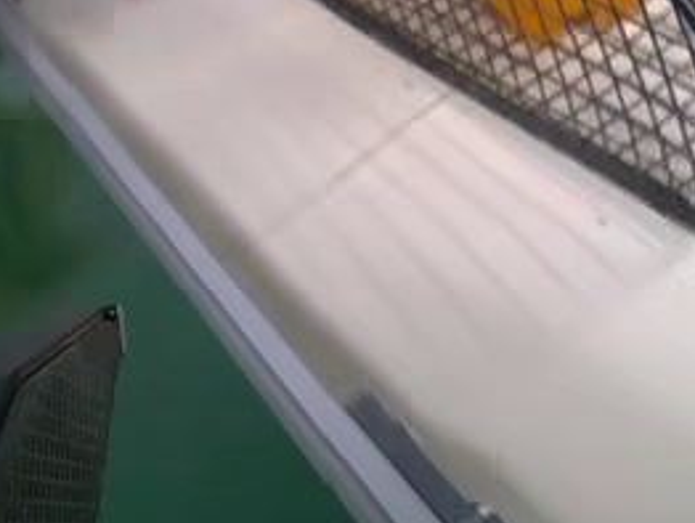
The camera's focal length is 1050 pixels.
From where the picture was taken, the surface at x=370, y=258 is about 32.0cm away.
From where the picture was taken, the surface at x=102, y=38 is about 49.4cm away.
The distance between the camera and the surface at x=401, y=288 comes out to 30.6cm.
